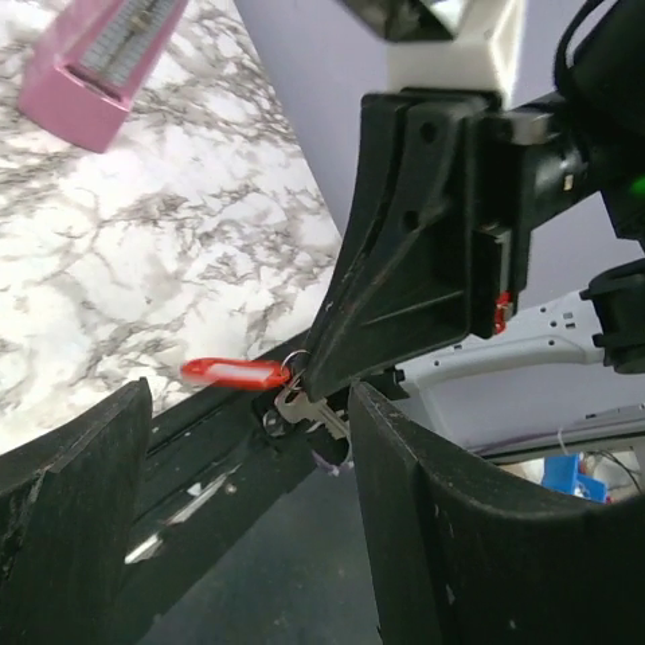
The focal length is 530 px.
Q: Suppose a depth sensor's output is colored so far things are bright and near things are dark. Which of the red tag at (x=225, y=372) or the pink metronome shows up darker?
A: the red tag
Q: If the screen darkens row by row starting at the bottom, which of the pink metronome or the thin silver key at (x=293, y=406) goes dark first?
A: the thin silver key
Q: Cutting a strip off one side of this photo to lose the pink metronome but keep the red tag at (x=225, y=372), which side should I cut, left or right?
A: left
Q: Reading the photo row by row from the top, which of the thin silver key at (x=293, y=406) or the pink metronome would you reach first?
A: the pink metronome
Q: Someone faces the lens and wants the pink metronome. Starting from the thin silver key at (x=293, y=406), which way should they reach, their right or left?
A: right
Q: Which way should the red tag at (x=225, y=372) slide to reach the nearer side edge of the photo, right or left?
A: left
